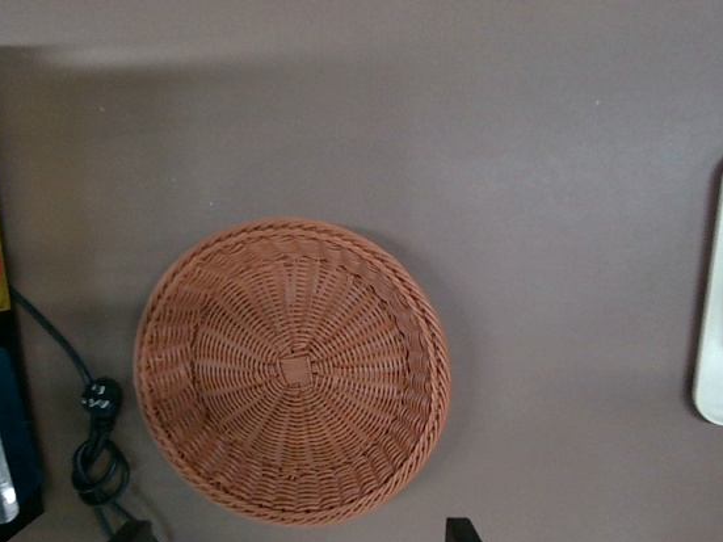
Operator: Looking at the picture, what's the actual width of the reddish wicker basket?
Robot: Around 287 millimetres
Operator: Depth to the reddish wicker basket, please.
Robot: Around 501 millimetres
